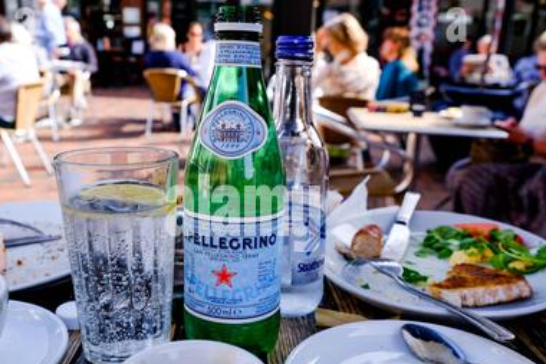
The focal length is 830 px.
how far away is the drinking glass near 121,246 from the bread slice near 480,287
Measure in meters. Reply in plain English.

Measured point to point, the bread slice near 480,287 and the drinking glass near 121,246 are 0.283 m apart.

Guess how far the drinking glass is from the lens. Measure in meters. Reply in plain English.

Relative to the camera, the drinking glass sits at a depth of 0.537 m.

Less than 0.4 m from the camera: is that where pixel 199,249 is? True or false?

False

Straight-line distance, pixel 35,251 to the green glass bottle near 234,199? Measure in meters. Reply in plain English.

The 3D distance between pixel 35,251 and the green glass bottle near 234,199 comes to 0.225 m.

Which is at less depth: pixel 193,348 or the green glass bottle? Reply in plain English.

Between pixel 193,348 and the green glass bottle, the one that comes first in depth is pixel 193,348.

What's the camera depth reading for pixel 255,304? Measure in meters. Reply in plain English.

Pixel 255,304 appears at a camera distance of 0.536 m.

